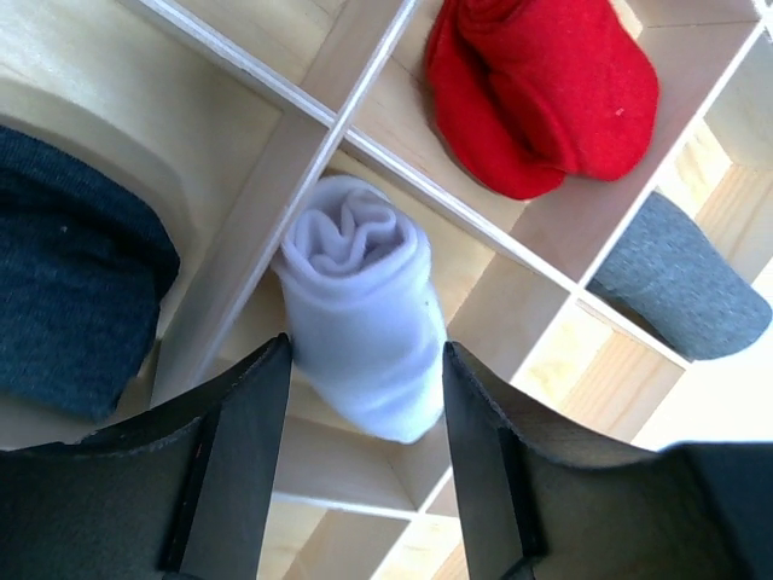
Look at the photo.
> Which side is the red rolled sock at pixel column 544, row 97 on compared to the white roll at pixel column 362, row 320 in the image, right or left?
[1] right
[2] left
1
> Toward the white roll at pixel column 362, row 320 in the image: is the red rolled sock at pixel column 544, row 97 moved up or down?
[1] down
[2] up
1
